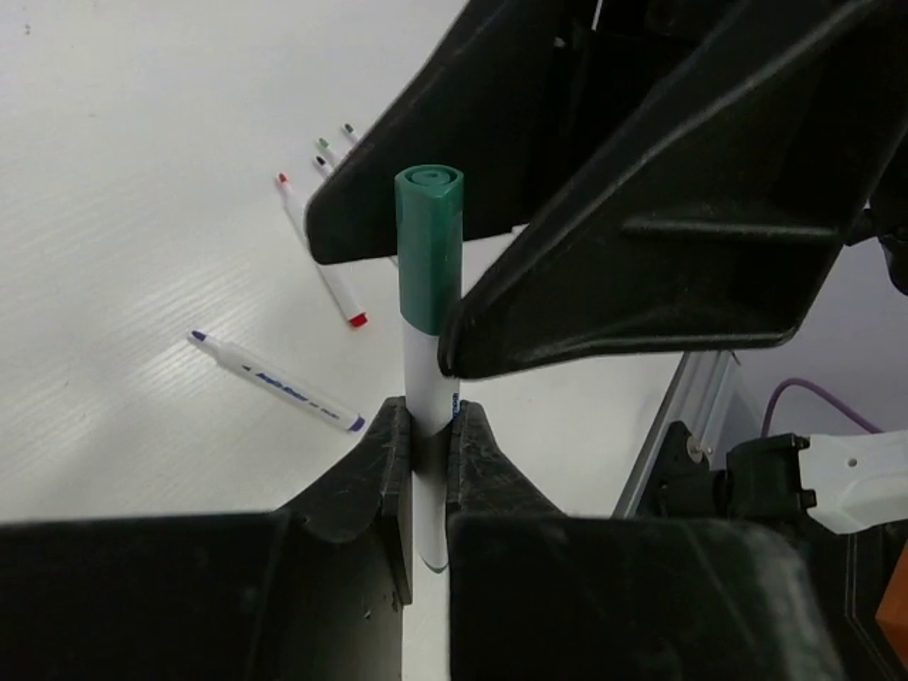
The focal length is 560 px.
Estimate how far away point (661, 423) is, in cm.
58.1
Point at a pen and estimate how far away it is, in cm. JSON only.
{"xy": [237, 361], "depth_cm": 30.9}
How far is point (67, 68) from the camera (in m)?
0.296
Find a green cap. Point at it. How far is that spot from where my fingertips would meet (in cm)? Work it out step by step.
Where the fingertips would meet: pixel (436, 409), depth ≈ 14.9 cm
Green cap: pixel (427, 190), depth ≈ 9.3 cm
Forward = object depth − fingertip depth = 9.3 − 14.9 = -5.6 cm
Right of the fingertips ≈ 0.1 cm
Down from the fingertips ≈ -4.3 cm
Straight-line distance = √(forward² + right² + down²) = √((-5.6)² + 0.1² + (-4.3)²) = 7.1 cm
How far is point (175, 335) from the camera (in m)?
0.294
